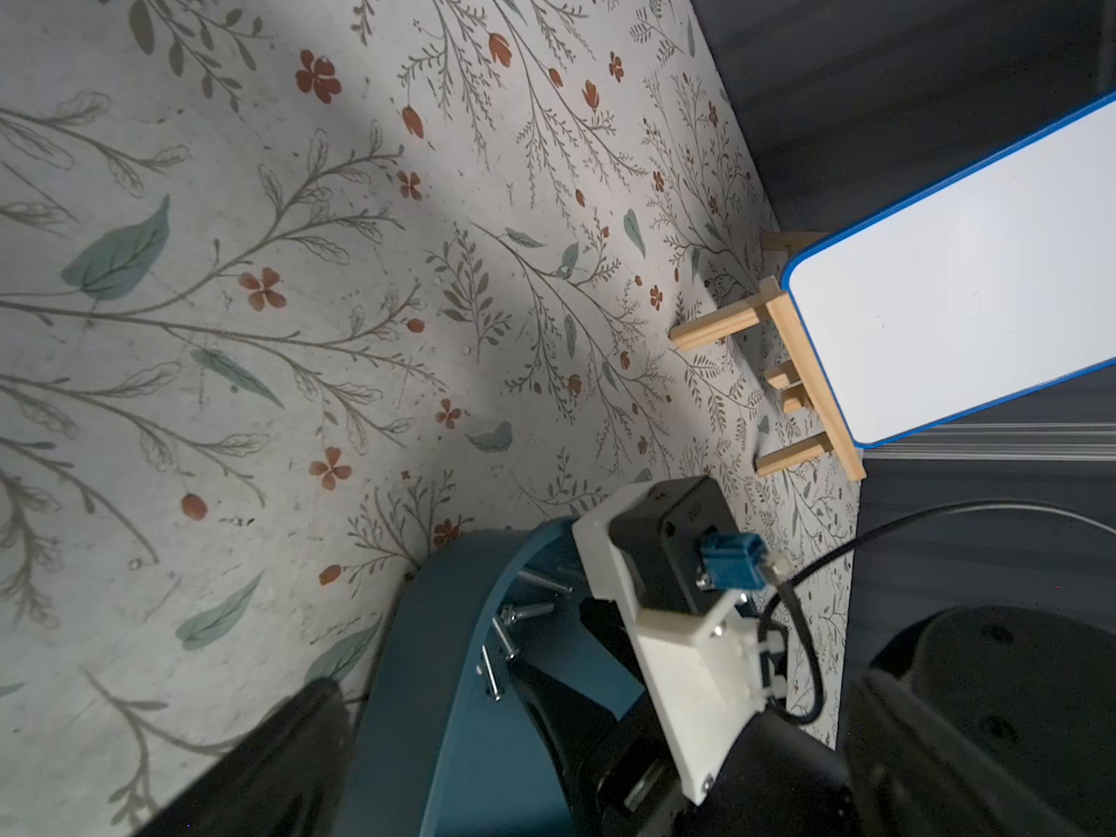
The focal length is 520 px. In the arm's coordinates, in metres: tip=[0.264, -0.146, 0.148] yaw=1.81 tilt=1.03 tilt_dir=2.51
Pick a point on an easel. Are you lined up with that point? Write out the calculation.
Easel: pixel (796, 377)
Spot straight below the gripper: (284, 596)
Error right in the image ≈ 0.326 m
Error up in the image ≈ 0.105 m
Image right, in the arm's axes = (cos(yaw), sin(yaw)) = (cos(1.81), sin(1.81)) = (-0.237, 0.972)
Image up, in the arm's axes = (-sin(yaw), cos(yaw)) = (-0.972, -0.237)
Move = error right × image right + error up × image up = 0.326 × (-0.237, 0.972) + 0.105 × (-0.972, -0.237) = (-0.179, 0.292) m
New position = tip + move = (0.264, -0.146) + (-0.179, 0.292) = (0.085, 0.146) m
Length of the move = √((-0.179)² + 0.292²) = 0.342 m
Lined up (within 0.02 m)? 0.342 ≥ 0.02, so no
